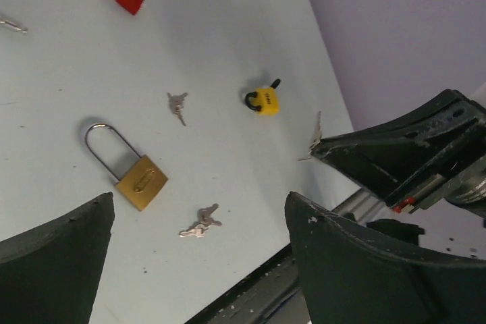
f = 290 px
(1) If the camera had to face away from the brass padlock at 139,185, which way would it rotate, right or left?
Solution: right
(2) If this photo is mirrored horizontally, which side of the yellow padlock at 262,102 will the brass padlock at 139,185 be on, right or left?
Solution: right
